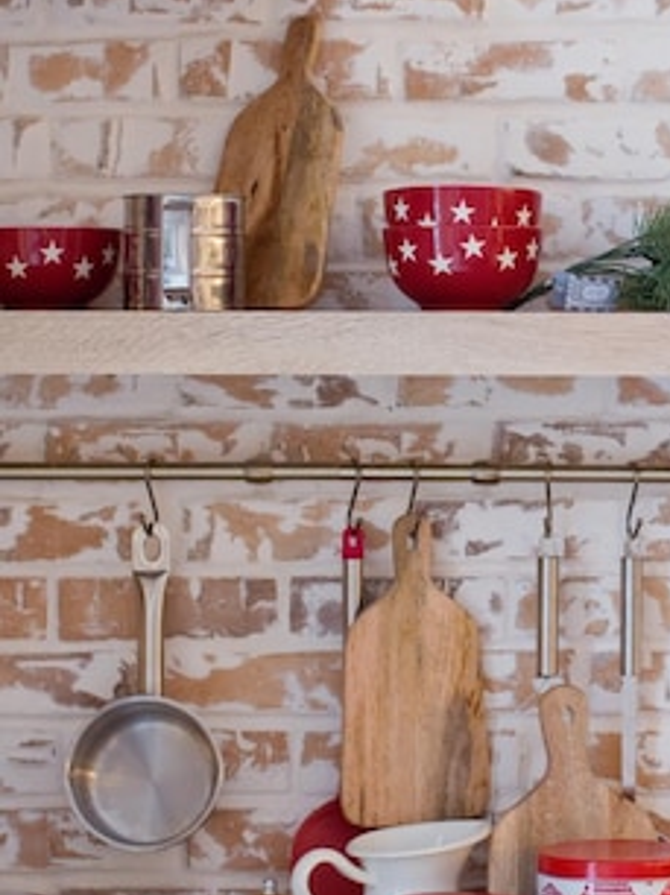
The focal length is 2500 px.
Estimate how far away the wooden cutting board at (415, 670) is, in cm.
207.2
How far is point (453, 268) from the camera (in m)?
1.943
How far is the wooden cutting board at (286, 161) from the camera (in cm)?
209.0
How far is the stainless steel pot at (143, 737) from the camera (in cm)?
207.6
